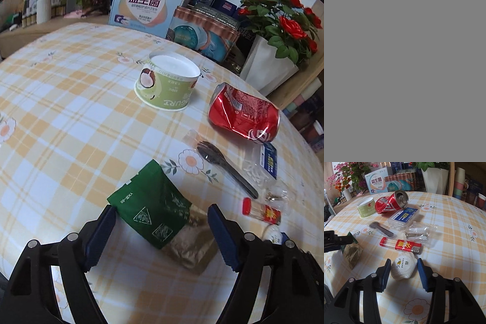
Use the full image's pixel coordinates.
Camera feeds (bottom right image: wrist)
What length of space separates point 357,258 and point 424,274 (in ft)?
0.457

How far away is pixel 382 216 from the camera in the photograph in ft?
0.767

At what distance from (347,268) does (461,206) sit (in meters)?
0.464

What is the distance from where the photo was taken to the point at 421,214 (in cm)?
21.6

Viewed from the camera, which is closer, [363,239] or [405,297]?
[405,297]

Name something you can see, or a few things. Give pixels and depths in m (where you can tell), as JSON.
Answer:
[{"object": "clear box", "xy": [404, 218]}, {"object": "lighter", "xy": [401, 245], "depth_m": 0.143}, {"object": "white shell-shaped packet", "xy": [403, 268], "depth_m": 0.112}]

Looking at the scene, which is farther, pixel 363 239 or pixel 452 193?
pixel 452 193

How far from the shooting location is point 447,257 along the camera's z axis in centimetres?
12.9

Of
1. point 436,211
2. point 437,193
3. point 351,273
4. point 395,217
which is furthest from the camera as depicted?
point 437,193

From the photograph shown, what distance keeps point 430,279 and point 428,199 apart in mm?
334

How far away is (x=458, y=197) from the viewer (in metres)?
0.321

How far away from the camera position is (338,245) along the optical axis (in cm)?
10.5

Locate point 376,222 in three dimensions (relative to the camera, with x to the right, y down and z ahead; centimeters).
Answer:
(-8.6, -6.1, 21.2)

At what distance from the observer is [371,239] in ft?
0.577

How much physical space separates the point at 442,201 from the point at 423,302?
357 mm

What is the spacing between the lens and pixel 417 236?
152 mm

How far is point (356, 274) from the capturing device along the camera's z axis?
123mm

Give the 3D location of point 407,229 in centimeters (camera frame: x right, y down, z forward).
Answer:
(0.5, -2.7, 16.1)
